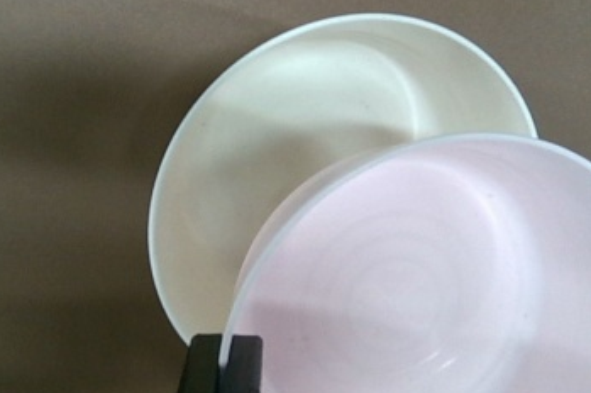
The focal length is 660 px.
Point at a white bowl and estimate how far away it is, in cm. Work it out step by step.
Position in the image: (337, 88)
Edges: (149, 245), (472, 43)
Size in the image = sqrt((472 - 149)**2 + (245 - 43)**2) = 381 px
Physical size ~ 12.9 cm
Depth = focal length * physical size / size in the image = 660 * 12.9 / 381 = 22.3 cm
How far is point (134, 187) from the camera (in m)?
0.224
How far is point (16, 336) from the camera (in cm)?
22.4
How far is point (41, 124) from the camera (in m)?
0.212
